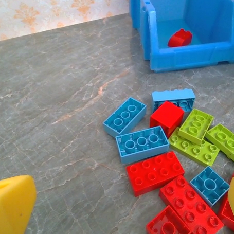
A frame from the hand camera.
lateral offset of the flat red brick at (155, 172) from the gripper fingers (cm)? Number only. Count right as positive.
2.8
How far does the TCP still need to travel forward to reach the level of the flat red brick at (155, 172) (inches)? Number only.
4.5
